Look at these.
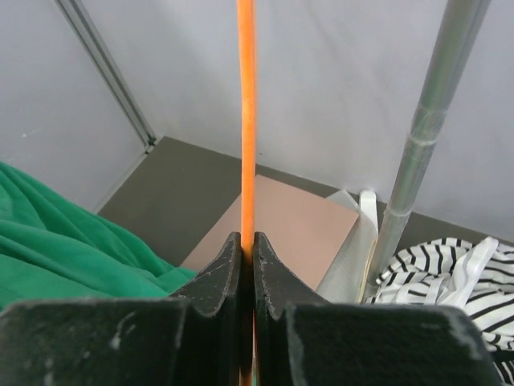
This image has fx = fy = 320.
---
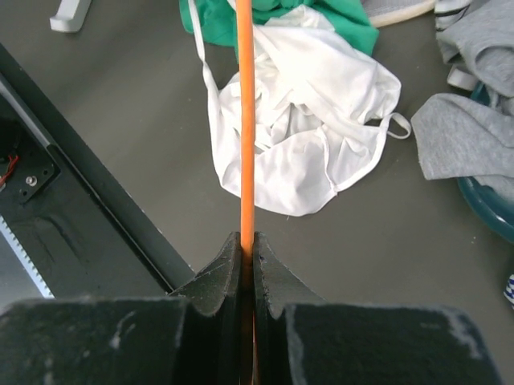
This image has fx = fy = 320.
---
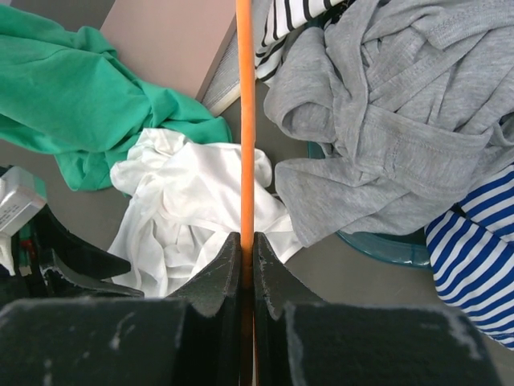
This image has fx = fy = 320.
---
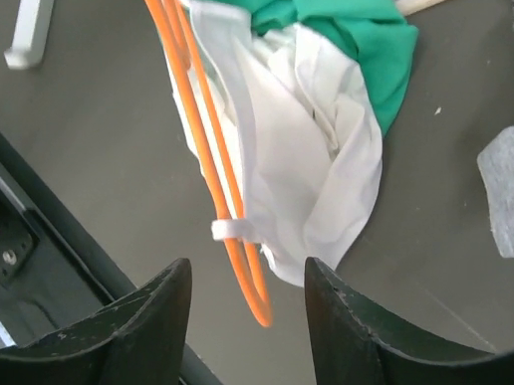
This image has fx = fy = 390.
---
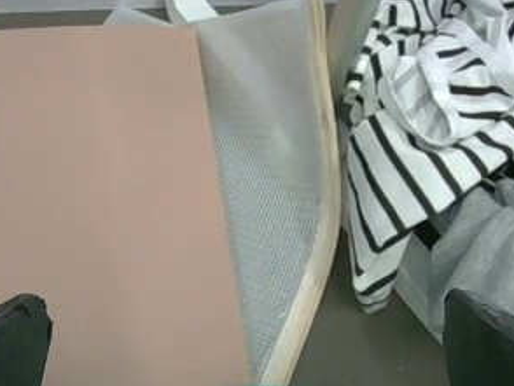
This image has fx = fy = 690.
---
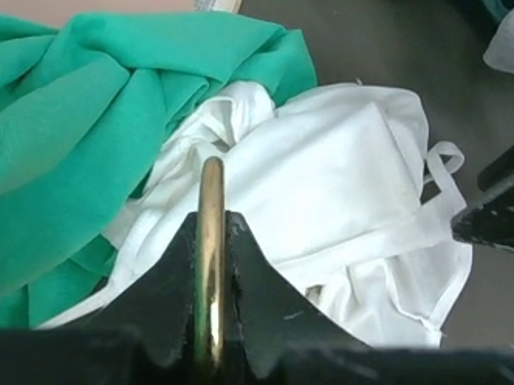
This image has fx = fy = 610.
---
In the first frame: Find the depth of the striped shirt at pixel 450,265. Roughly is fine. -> 17 in
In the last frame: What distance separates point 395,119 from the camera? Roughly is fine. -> 13 in
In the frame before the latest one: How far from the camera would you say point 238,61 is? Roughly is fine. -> 20 in
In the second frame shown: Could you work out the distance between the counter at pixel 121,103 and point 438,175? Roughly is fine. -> 16 in
